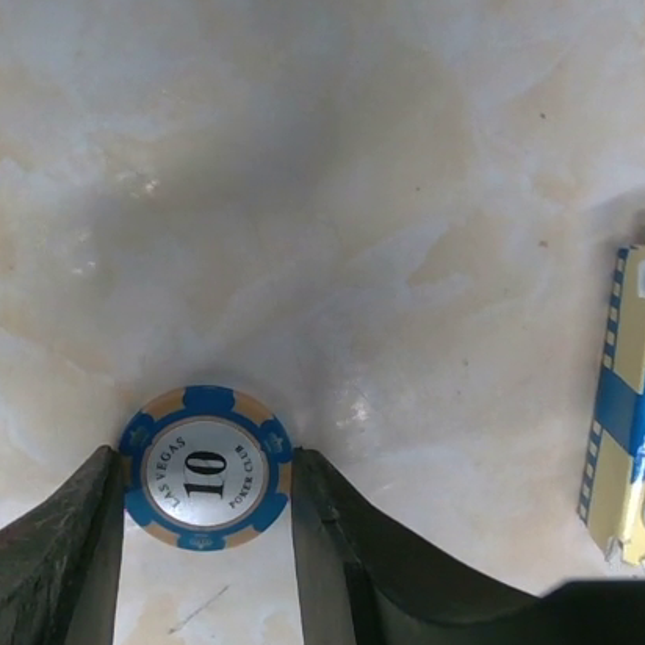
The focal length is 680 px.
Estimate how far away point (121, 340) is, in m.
0.141
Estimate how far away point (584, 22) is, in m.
0.124
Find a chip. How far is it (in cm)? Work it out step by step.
Position in the image: (202, 446)
Opposite edges: (205, 385), (205, 550)
Span in the image = 550 - 385 = 165 px
Actual span ≈ 3.8 cm
Distance from the camera = focal length · actual span / span in the image = 680 · 3.8 / 165 = 15.7 cm
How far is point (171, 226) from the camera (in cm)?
13.4
